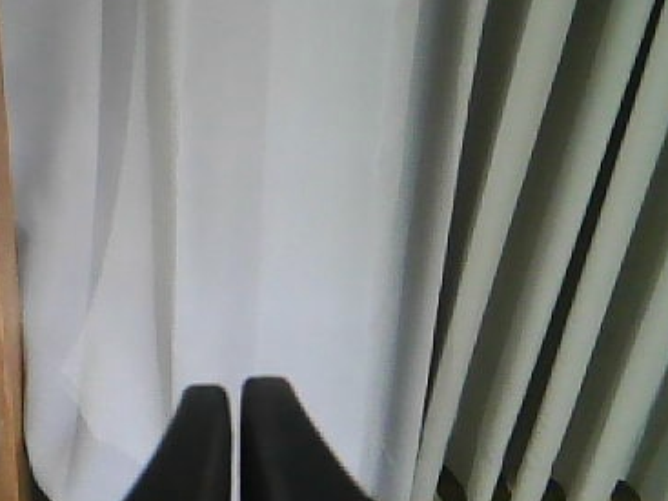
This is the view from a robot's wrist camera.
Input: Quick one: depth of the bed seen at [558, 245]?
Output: not found
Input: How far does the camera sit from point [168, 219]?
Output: 900 millimeters
